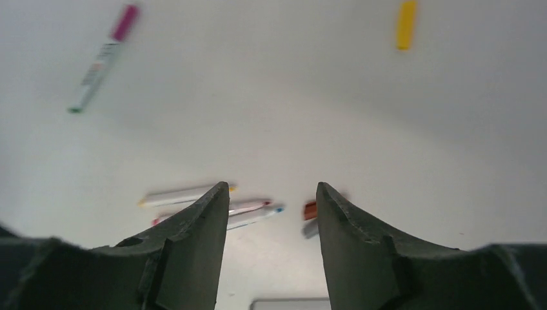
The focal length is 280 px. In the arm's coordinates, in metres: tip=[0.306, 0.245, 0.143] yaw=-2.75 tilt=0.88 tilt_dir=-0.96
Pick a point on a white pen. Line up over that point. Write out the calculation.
White pen: pixel (111, 46)
Going straight down, the gripper lands at: (307, 166)
Offset right in the picture: about -0.226 m
Offset up in the picture: about 0.134 m
Picture right, in the arm's axes = (cos(yaw), sin(yaw)) = (cos(-2.75), sin(-2.75)) = (-0.924, -0.382)
Picture up, in the arm's axes = (-sin(yaw), cos(yaw)) = (0.382, -0.924)
Move = offset right * picture right + offset up * picture up = -0.226 * (-0.924, -0.382) + 0.134 * (0.382, -0.924) = (0.260, -0.037) m
Goal = tip + move = (0.306, 0.245) + (0.260, -0.037) = (0.566, 0.208) m
Length of the move = sqrt(0.260^2 + (-0.037)^2) = 0.263 m
Lined up already (within 0.02 m)? 0.263 >= 0.02, so no
